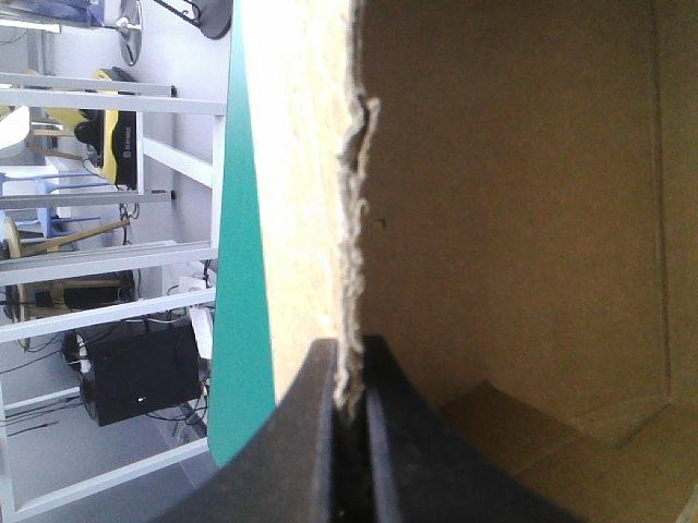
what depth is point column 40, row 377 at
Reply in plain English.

That's 339 centimeters.

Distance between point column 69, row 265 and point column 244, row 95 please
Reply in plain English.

They're about 225 centimeters apart.

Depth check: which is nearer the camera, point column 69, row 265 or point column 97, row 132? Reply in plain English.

The closer one is point column 69, row 265.

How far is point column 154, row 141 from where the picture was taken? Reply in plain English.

I'd estimate 341 centimeters.

